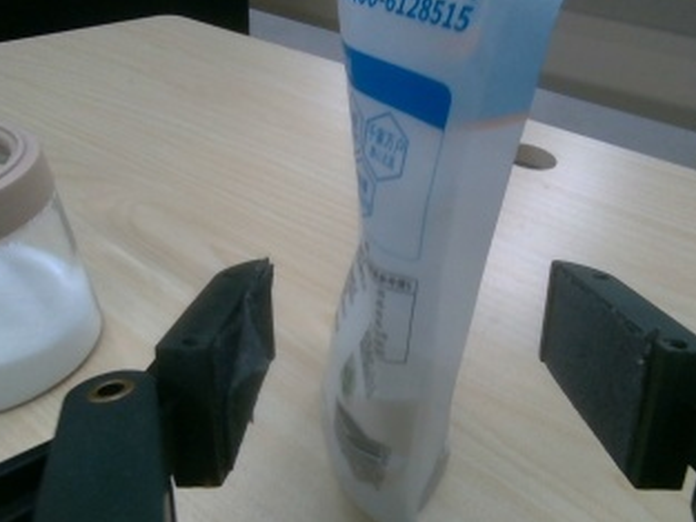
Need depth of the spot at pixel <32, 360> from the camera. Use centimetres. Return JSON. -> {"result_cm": 19.5}
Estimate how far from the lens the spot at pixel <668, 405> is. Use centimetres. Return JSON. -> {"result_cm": 6.9}
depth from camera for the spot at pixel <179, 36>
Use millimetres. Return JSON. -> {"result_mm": 551}
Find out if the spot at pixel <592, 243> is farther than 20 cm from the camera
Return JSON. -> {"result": true}
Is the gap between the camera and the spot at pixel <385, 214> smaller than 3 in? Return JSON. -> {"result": false}
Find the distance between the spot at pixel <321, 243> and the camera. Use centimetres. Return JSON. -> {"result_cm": 28.4}
